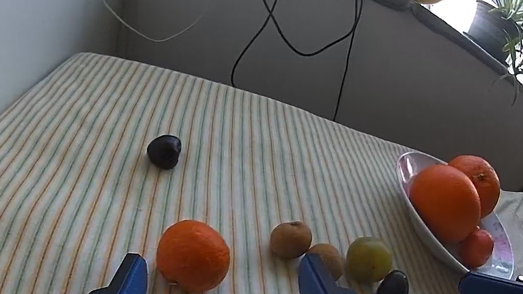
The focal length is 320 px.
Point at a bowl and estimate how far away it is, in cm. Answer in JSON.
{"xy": [411, 163], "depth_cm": 30.2}
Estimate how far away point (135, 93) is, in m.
0.295
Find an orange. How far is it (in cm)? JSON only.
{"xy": [193, 255], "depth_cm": 15.0}
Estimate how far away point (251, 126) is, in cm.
30.5
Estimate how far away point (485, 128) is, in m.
0.573
